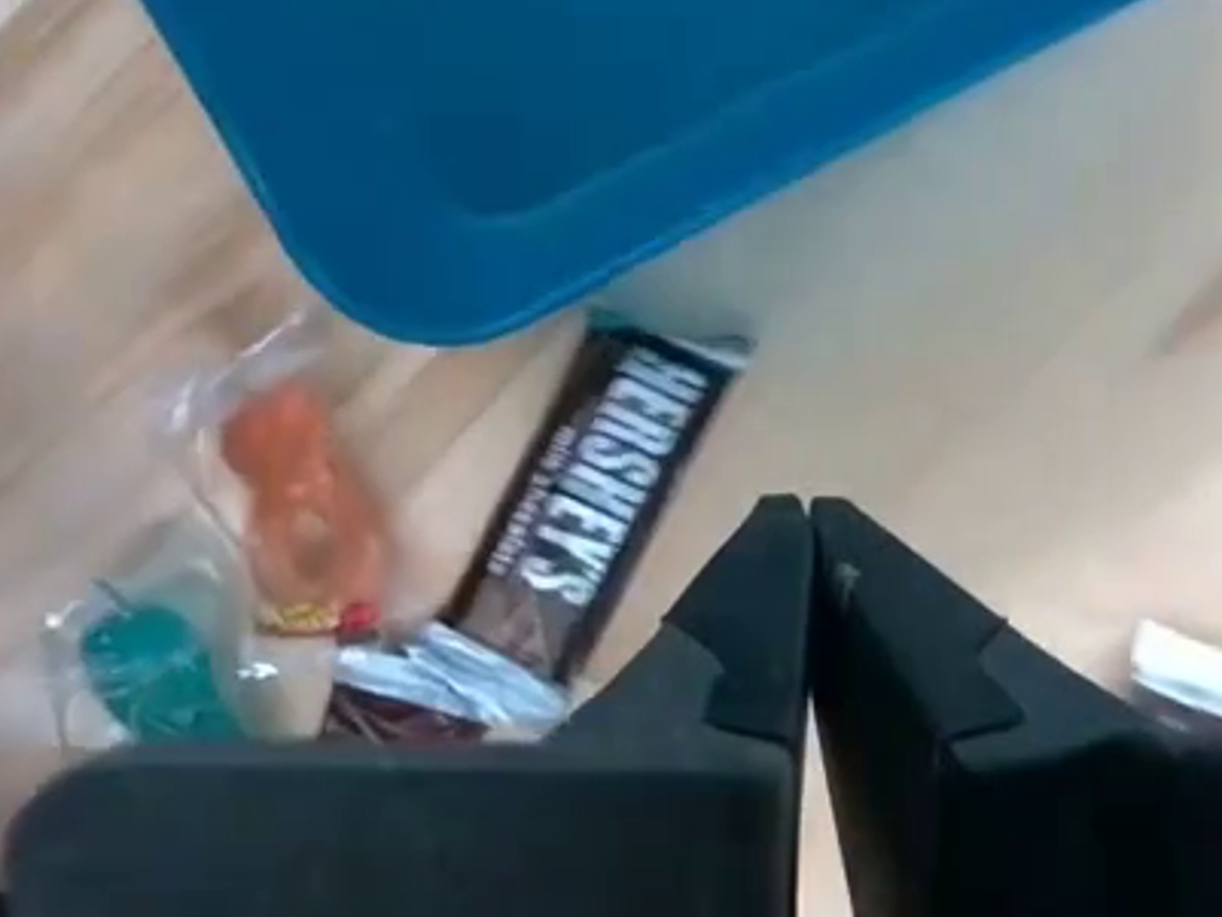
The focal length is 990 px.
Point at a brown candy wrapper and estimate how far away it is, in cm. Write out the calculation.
Location: (589, 488)
Edge pixels: (504, 652), (670, 340)
Size in the image = √((670 − 504)² + (652 − 340)²) = 353 px
Physical size ≈ 7.1 cm
Distance = focal length × physical size / size in the image = 990 × 7.1 / 353 = 19.9 cm
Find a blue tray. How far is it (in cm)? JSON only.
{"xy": [537, 31], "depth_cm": 17.6}
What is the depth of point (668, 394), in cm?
19.3
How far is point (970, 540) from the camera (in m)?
0.21
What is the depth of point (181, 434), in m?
0.18
